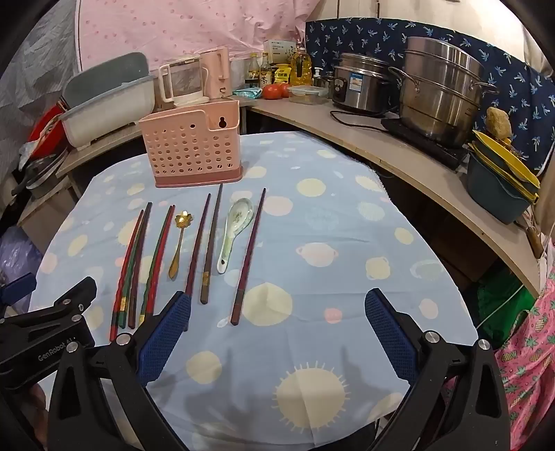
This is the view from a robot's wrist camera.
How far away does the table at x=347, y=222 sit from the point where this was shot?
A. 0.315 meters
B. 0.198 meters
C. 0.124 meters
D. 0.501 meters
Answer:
A.
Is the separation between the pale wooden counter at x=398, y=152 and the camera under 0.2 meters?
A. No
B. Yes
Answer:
A.
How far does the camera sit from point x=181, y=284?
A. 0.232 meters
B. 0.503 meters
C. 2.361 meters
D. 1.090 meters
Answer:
A.
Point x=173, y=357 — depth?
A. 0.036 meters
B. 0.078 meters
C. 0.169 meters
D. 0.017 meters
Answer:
C.
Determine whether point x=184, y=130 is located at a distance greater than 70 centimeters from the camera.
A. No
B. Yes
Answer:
A.
